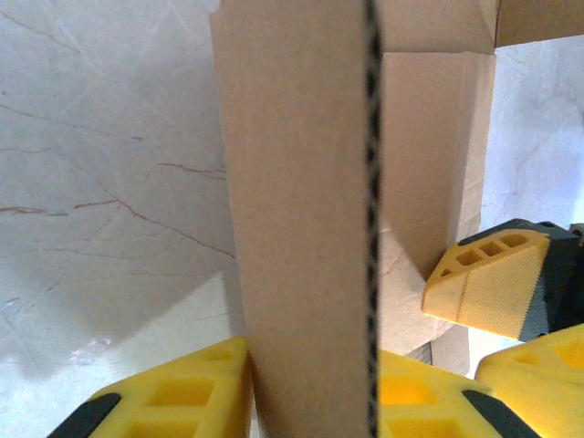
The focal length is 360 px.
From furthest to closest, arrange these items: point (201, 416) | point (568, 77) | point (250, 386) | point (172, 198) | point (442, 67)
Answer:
point (568, 77)
point (442, 67)
point (172, 198)
point (250, 386)
point (201, 416)

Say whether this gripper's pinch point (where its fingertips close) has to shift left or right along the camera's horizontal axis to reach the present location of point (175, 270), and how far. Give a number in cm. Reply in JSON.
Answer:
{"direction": "left", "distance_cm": 3.5}

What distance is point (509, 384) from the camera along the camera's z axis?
0.121 m

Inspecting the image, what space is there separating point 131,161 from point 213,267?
42 millimetres

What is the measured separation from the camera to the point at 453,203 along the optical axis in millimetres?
197

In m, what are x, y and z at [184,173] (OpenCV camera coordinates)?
(-0.030, -0.014, 0.104)

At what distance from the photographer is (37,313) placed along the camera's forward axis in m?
0.089

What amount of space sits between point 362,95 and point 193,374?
6.1 cm

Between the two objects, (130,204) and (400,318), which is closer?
(130,204)

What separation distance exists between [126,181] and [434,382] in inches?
3.39

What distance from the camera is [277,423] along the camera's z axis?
72 millimetres

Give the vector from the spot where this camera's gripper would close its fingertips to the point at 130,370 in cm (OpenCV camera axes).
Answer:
(-4.8, 1.0, 1.4)

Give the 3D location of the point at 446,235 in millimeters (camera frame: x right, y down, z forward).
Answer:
(89, 9, 198)

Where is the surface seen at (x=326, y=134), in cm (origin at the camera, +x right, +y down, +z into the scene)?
(0.4, -1.0, 4.0)

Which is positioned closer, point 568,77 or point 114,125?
point 114,125

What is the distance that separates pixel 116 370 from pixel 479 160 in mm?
210

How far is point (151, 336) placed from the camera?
0.356ft

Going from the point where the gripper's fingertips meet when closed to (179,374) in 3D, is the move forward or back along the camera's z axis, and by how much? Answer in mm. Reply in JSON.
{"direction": "back", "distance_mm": 22}

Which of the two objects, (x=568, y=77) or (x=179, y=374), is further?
(x=568, y=77)

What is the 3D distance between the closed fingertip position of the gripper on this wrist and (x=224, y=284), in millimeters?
38

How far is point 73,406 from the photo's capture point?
0.099 meters

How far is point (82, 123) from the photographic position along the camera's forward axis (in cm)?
8.6

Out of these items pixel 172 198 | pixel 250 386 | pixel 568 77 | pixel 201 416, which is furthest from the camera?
pixel 568 77

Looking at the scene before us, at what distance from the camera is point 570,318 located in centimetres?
17.8

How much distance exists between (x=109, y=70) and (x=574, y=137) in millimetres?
370

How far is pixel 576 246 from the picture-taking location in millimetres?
168

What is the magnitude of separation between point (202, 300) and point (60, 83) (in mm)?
72
